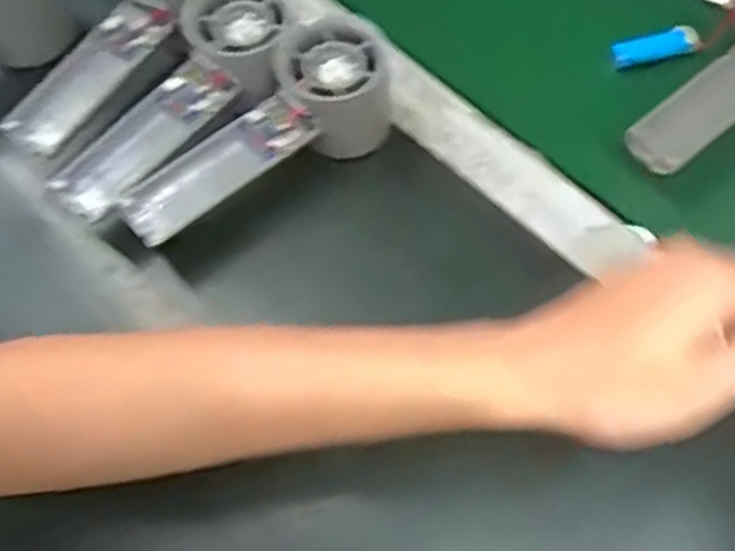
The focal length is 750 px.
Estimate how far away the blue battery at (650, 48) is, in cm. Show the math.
Opposite edges: (611, 59), (699, 36)
Physical size ≈ 5.7 cm
Size in pixels = √((699 - 611)² + (59 - 36)²) = 91 px
Depth = focal length × physical size / size in pixels = 750 × 5.7 / 91 = 47.0 cm
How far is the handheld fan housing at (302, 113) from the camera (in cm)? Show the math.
Opposite edges: (120, 207), (390, 88)
Physical size ≈ 16.0 cm
Size in pixels = √((390 - 120)² + (207 - 88)²) = 295 px
Depth = focal length × physical size / size in pixels = 750 × 16.0 / 295 = 40.7 cm
